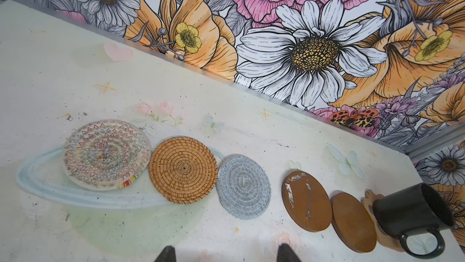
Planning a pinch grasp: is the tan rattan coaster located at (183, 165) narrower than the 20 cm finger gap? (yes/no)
Yes

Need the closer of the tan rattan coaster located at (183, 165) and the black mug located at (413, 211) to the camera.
The tan rattan coaster

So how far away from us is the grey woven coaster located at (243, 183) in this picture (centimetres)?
About 34 cm

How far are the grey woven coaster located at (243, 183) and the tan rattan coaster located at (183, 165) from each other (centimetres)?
About 11 cm

